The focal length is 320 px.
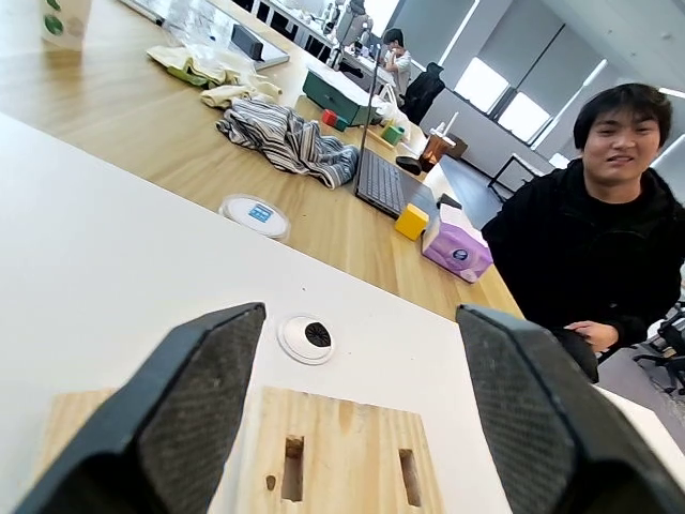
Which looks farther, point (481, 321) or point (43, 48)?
point (43, 48)

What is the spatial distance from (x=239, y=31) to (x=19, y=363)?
106.0 cm

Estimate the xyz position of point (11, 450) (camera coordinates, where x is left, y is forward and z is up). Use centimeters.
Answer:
(17.2, 15.9, -8.5)

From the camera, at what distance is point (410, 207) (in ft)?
2.096

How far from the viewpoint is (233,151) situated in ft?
1.739

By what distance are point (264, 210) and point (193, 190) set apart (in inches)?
3.55

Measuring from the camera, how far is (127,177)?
1.118 feet

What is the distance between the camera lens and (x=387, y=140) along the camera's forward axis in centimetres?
109.6

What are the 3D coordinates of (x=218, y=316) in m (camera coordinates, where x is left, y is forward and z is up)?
(0.033, 0.079, -0.008)

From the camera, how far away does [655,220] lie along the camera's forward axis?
772mm

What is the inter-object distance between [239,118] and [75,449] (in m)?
0.606

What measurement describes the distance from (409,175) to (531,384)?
0.996m

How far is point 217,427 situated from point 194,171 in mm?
445

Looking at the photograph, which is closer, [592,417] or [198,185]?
[592,417]

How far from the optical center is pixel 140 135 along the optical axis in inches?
16.82

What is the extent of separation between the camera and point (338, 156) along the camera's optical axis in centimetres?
69.1

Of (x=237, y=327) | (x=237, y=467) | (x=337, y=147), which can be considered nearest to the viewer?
(x=237, y=327)

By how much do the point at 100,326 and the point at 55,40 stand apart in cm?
51.8

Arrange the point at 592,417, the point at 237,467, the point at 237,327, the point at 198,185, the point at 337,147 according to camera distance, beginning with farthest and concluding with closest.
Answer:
the point at 337,147 → the point at 198,185 → the point at 237,467 → the point at 237,327 → the point at 592,417

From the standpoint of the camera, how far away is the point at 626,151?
2.426 ft

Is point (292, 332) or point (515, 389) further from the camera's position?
point (292, 332)

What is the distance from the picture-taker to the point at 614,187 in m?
0.785

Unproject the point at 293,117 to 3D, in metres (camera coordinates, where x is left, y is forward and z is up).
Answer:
(0.114, 0.626, 0.318)
